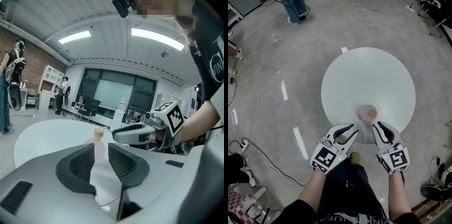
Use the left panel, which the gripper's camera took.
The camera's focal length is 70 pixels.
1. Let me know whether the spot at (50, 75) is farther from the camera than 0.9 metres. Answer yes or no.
Yes.
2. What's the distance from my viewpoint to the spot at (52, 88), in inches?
92 inches.
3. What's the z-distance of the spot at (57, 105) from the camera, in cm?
213 centimetres.
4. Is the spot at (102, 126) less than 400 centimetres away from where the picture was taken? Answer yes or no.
Yes.
